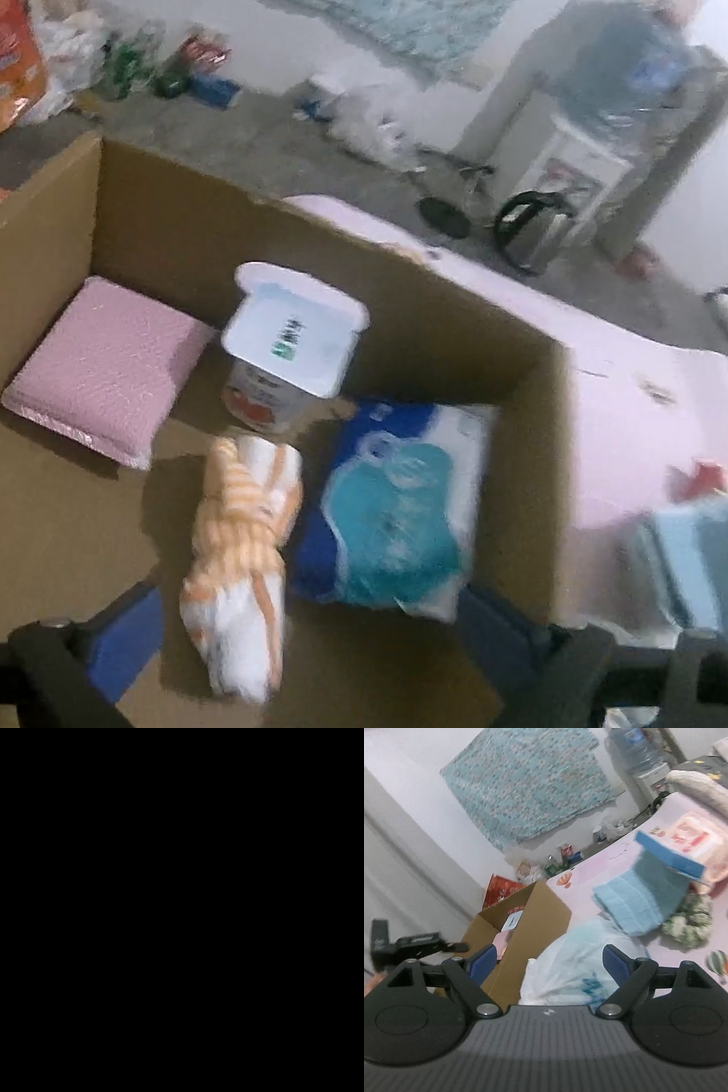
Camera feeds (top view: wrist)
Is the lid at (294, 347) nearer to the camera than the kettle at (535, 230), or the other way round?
From the camera's viewpoint, the closer of the kettle at (535, 230) and the lid at (294, 347) is the lid.
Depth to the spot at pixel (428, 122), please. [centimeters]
The distance from the camera to the spot at pixel (428, 122) is 166.3 centimetres.
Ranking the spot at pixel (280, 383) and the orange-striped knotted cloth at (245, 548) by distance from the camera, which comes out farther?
Checking the spot at pixel (280, 383) against the orange-striped knotted cloth at (245, 548), the farther from the camera turns out to be the spot at pixel (280, 383).
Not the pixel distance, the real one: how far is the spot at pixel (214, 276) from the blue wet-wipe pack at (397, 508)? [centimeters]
The spot at pixel (214, 276) and the blue wet-wipe pack at (397, 508) sit about 16.8 centimetres from each other.
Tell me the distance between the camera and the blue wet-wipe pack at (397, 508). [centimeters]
The image puts the blue wet-wipe pack at (397, 508) at a depth of 28.5 centimetres.
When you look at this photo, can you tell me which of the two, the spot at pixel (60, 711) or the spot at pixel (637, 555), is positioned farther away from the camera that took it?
Comparing the spot at pixel (60, 711) with the spot at pixel (637, 555), the object at greater depth is the spot at pixel (637, 555).
